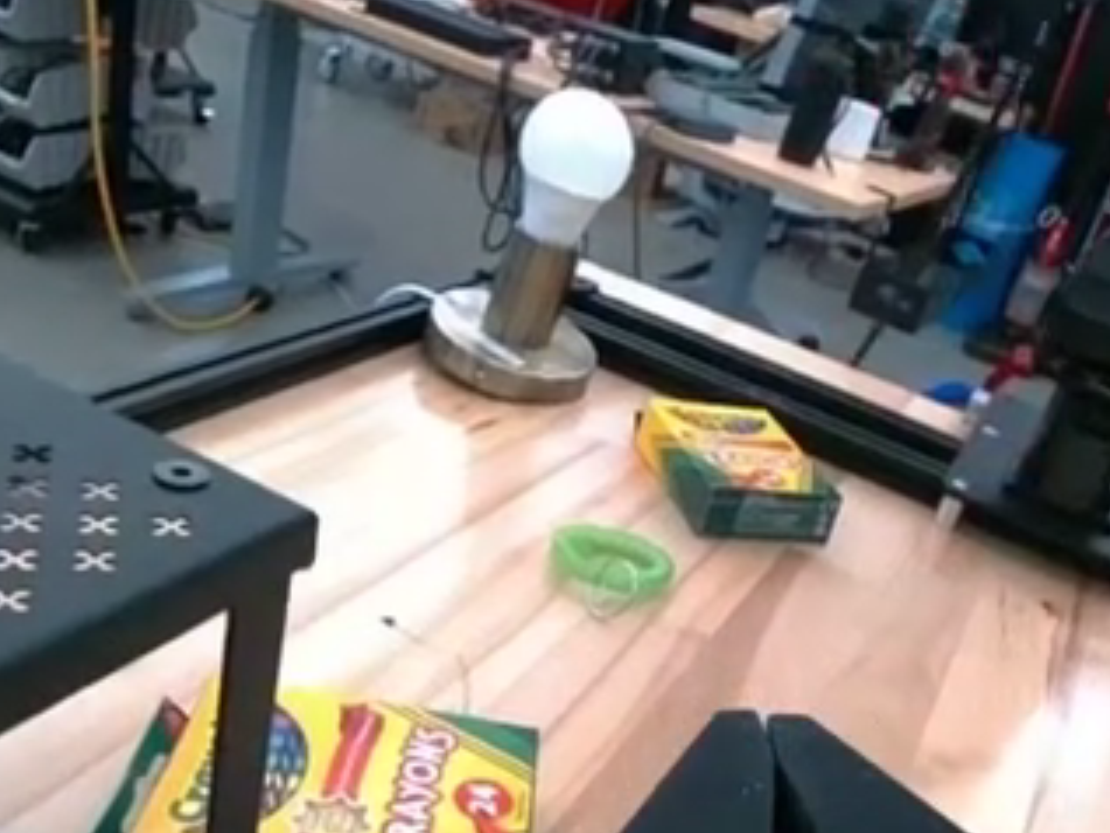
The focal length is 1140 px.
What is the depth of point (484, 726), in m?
0.337
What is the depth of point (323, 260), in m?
2.907
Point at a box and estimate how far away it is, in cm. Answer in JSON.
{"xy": [744, 481], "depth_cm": 53.7}
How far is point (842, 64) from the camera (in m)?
1.867
